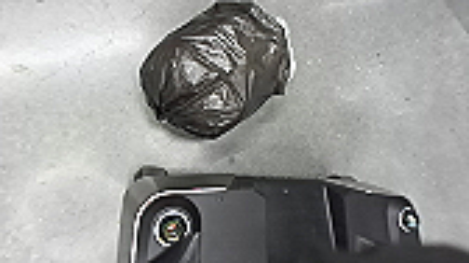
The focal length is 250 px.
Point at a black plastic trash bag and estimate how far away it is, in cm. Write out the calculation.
Position in the image: (216, 74)
Edge pixels: (155, 110), (283, 25)
Span in the image = sqrt((283 - 155)**2 + (110 - 25)**2) = 154 px
Actual span ~ 35.2 cm
Distance from the camera = focal length * actual span / span in the image = 250 * 35.2 / 154 = 57.1 cm
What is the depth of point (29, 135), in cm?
60.9
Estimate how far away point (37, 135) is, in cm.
61.4
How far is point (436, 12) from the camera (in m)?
1.238
